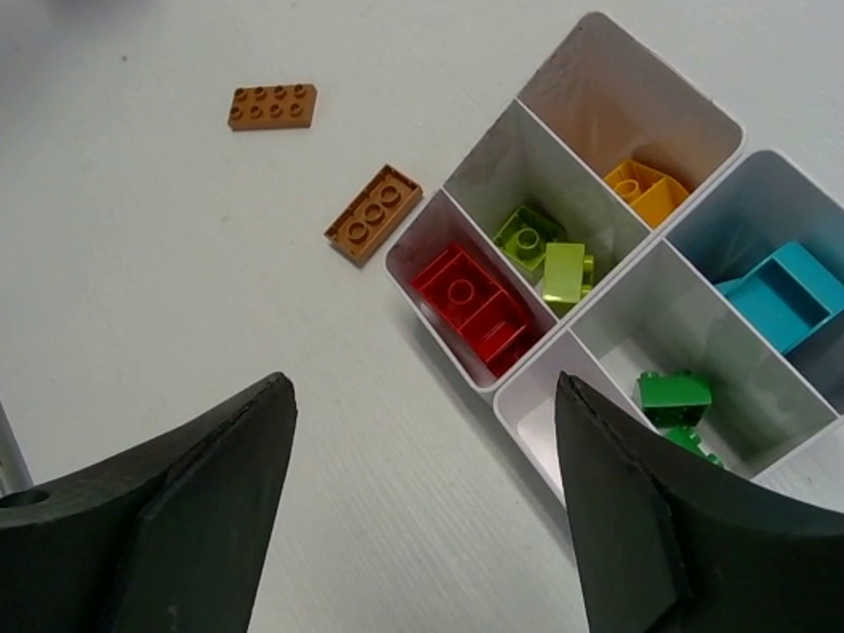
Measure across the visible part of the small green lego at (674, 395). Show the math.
Real size ≈ 2.6 cm
Edge pixels: (674, 374), (674, 427)
Size in the image = 427 - 374 = 53 px
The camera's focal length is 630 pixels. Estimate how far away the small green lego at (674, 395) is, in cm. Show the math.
Distance from the camera = focal length * real size / size in the image = 630 * 2.6 / 53 = 30.9 cm
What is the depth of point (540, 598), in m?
0.33
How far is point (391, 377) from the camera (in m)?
0.38
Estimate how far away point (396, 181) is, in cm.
41.9
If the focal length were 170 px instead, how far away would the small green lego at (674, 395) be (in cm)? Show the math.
Distance from the camera = focal length * real size / size in the image = 170 * 2.6 / 53 = 8.3 cm
